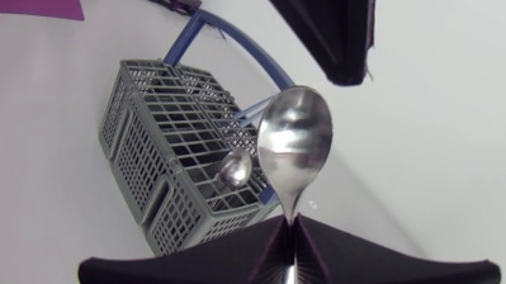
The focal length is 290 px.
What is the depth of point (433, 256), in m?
0.696
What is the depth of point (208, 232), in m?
0.241
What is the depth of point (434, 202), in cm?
69.3
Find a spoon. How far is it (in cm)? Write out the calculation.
Position in the image: (296, 148)
Opposite edges: (256, 145), (325, 162)
Size in the image = √((325 − 256)² + (162 − 145)²) = 71 px
Real size ≈ 2.4 cm
Distance = focal length × real size / size in the image = 290 × 2.4 / 71 = 9.8 cm
